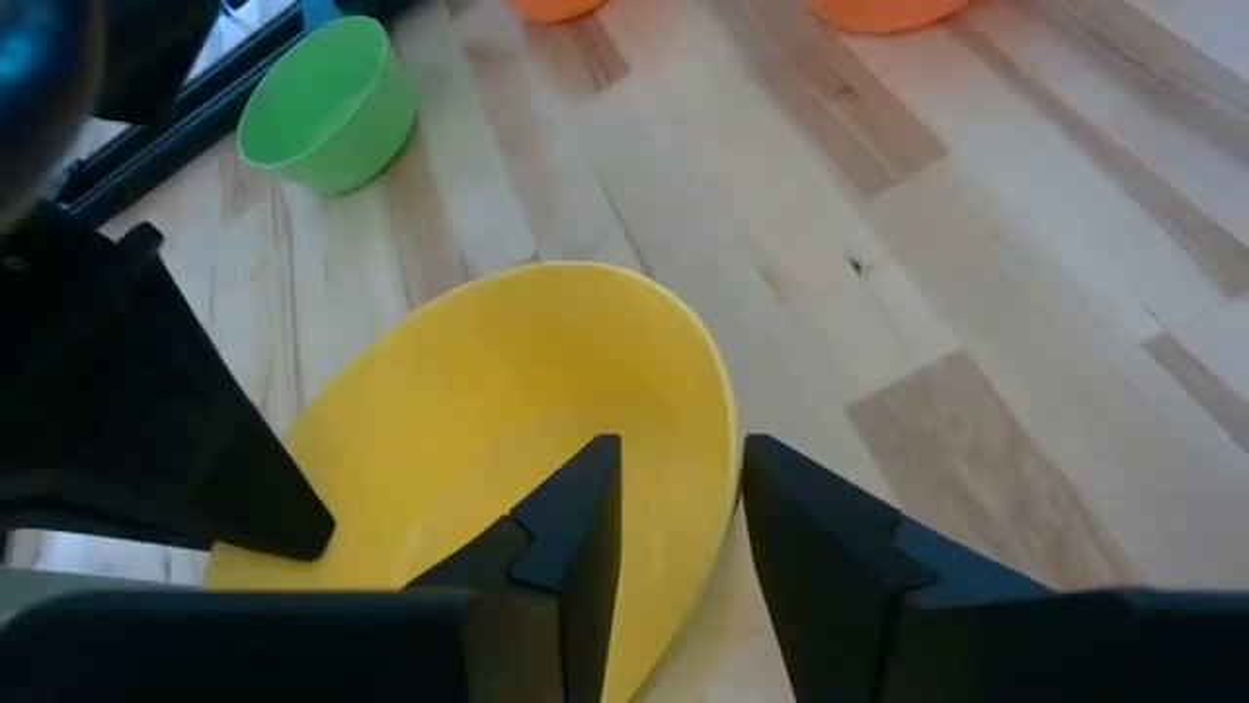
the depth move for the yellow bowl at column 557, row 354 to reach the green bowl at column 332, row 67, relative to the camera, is farther
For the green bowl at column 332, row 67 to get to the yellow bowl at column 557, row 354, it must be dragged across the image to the right.
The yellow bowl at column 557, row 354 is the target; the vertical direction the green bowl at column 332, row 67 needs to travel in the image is down.
